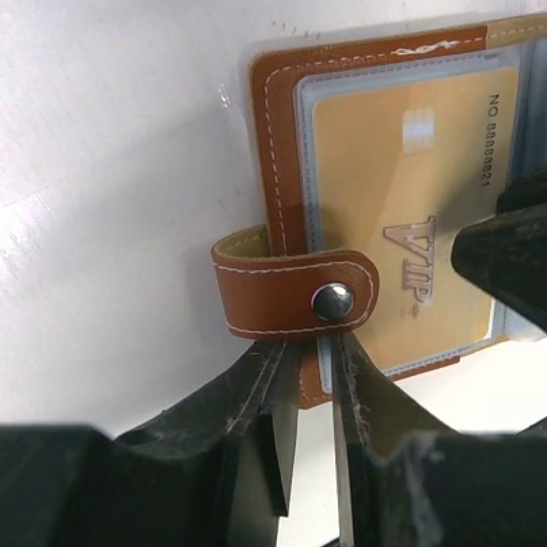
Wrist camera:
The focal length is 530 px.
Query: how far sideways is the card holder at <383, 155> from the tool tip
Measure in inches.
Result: 0.7 in to the right
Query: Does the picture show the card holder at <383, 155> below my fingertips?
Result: No
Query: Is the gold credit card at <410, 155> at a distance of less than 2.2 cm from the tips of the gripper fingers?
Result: No
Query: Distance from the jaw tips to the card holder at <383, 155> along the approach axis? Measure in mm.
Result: 19 mm
